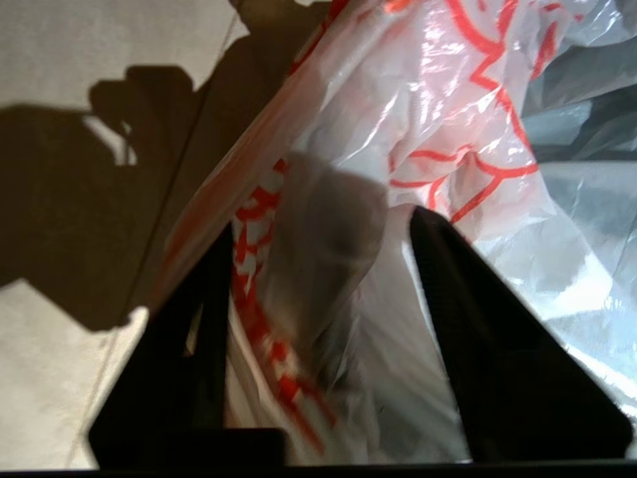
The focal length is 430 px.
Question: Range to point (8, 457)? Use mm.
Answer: 343

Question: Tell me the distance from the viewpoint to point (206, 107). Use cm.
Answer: 35.8

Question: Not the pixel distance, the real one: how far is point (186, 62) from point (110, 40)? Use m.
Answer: 0.062

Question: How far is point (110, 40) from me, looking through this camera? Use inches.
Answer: 13.2

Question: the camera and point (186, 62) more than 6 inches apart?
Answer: Yes.

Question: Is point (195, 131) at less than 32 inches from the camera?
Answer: Yes.

